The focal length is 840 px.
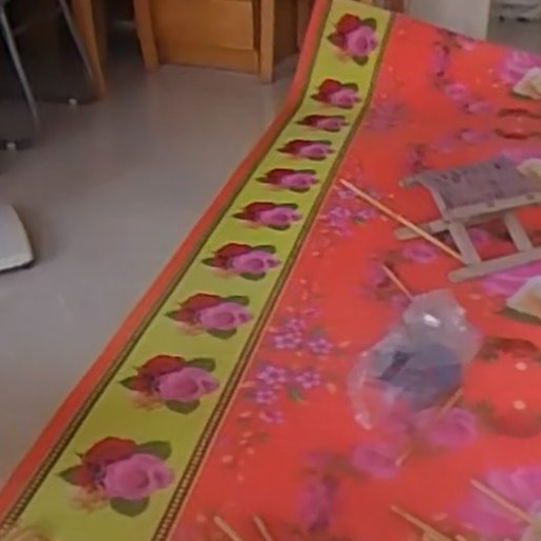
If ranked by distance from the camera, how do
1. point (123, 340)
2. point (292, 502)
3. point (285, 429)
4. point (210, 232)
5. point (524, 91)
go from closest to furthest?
point (292, 502) → point (285, 429) → point (123, 340) → point (210, 232) → point (524, 91)

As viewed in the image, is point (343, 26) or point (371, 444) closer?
point (371, 444)

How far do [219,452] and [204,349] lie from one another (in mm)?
292

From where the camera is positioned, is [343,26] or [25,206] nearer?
[25,206]

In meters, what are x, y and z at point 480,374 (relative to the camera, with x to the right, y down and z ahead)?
(0.372, 0.185, 1.465)

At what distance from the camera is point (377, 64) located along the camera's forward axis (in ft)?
9.335

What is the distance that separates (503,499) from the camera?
120.9 centimetres

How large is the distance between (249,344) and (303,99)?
4.655ft

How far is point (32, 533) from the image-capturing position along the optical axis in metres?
1.159

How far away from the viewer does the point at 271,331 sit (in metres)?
1.604

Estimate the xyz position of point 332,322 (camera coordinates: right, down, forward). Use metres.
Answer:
(0.122, 0.103, 1.637)

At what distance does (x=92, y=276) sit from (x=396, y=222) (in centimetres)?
73.9

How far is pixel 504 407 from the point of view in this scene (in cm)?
139.7

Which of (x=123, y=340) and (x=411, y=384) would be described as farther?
(x=123, y=340)

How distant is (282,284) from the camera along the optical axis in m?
1.766

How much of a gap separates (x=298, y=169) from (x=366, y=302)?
708mm

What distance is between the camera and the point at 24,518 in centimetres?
118.1

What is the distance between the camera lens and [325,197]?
6.922ft

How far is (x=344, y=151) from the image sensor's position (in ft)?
7.999

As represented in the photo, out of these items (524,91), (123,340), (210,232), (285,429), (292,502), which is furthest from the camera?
(524,91)

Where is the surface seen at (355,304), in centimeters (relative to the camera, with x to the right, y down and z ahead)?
(17.4, 7.0, 170.1)

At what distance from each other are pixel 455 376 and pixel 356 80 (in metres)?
1.591

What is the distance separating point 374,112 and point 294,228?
2.643 feet
